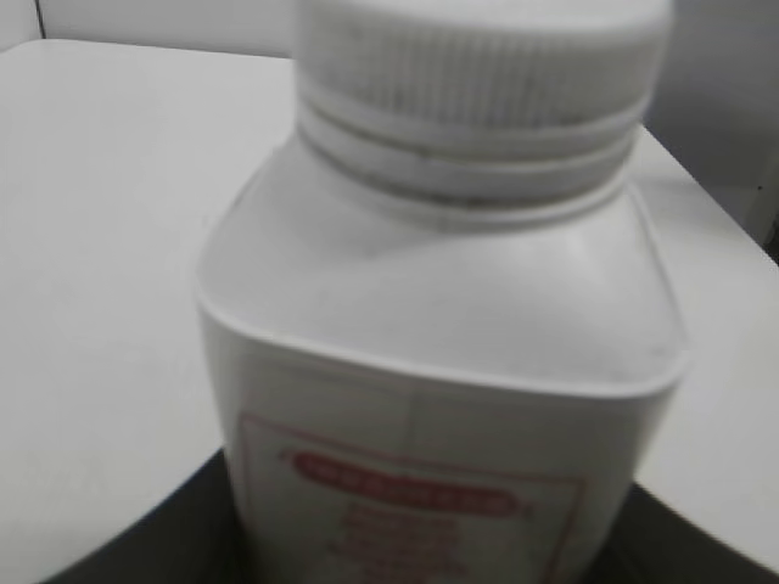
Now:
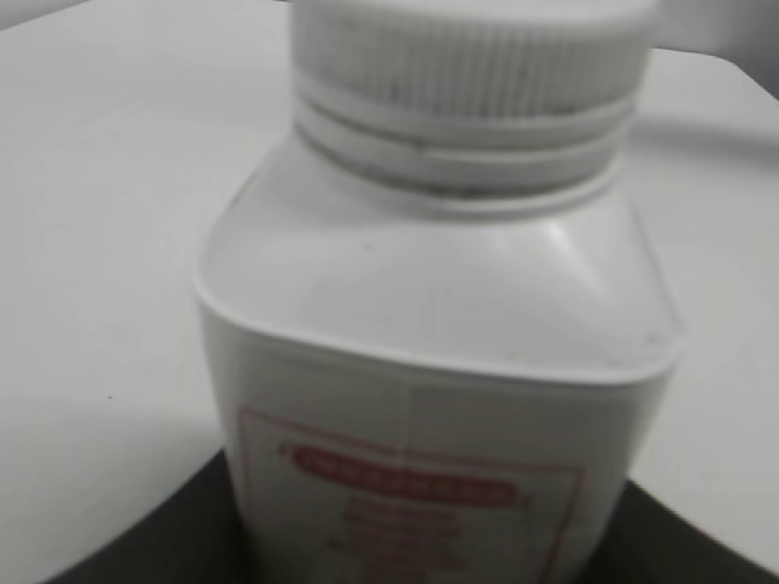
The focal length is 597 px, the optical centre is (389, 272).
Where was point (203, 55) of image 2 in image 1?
[114, 124]
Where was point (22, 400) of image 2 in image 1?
out of view
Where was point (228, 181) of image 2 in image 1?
[145, 267]
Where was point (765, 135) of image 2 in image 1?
[640, 172]
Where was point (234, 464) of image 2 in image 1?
on the gripper
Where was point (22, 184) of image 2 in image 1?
out of view
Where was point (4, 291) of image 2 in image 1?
out of view
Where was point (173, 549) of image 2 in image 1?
on the gripper
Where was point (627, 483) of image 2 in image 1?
on the gripper
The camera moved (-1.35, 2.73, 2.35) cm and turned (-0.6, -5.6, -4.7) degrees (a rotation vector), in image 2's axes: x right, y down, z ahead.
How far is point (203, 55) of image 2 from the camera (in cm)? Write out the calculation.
Match in image 1: (114, 124)
Lens distortion: small
With the camera's turn undone = (114, 124) rotated by (0.6, 5.6, 4.7) degrees = (194, 104)
Parallax in y = 104 - 55 = 49 px
Pixels from centre = 104 - 272 = -168 px
Depth = (focal length * move down - pixels from centre * move ahead) / parallax = (597 * 2.73 - (-168) * 2.35) / 49 = (1629.81 - (-394.8)) / 49 = 2024.61 / 49 = 41.3 cm
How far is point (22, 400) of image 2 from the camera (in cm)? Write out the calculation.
Match in image 1: out of view, so can't triangulate
Estimated depth ~ 16.4 cm
